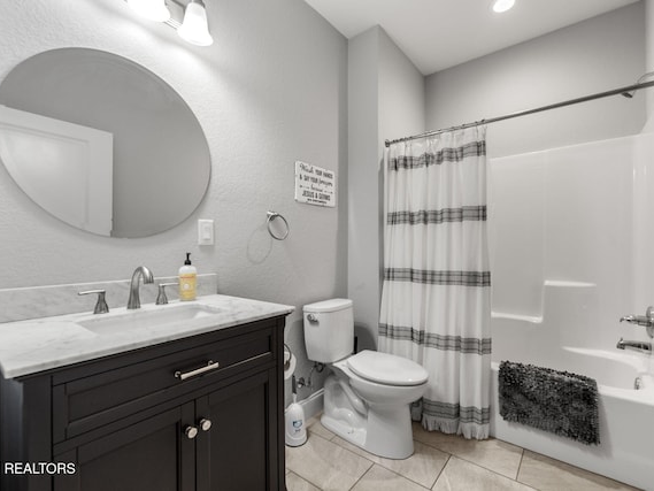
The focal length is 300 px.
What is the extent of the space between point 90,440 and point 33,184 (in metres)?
0.83

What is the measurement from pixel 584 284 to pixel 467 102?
1718 mm

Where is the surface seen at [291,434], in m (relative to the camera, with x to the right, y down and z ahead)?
(-0.19, 1.05, 1.69)

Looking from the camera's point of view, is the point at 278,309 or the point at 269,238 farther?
the point at 269,238

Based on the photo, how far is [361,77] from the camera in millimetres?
2171

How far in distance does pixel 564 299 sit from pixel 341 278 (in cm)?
163

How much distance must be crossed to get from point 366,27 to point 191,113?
1.51 meters

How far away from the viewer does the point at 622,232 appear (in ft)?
6.37

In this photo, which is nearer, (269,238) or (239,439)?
(239,439)

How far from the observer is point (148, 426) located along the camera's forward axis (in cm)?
78

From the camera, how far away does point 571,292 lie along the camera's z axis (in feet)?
6.87

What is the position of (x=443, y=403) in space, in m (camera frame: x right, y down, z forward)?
(0.70, 0.94, 1.77)

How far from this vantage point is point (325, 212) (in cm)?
206

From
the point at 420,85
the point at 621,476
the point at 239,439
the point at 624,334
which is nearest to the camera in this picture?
the point at 239,439

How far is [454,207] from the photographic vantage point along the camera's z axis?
179 cm

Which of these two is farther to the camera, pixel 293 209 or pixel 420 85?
pixel 420 85

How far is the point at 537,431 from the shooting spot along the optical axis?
1.56 metres

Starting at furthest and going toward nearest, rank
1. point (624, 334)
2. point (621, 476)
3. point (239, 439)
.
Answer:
point (624, 334) → point (621, 476) → point (239, 439)

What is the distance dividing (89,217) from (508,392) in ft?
7.00

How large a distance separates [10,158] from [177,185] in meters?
0.49

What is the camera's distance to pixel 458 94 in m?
2.62

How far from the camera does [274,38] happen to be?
1.74 meters

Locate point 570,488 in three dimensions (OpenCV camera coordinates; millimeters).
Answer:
(1123, 1115, 1331)
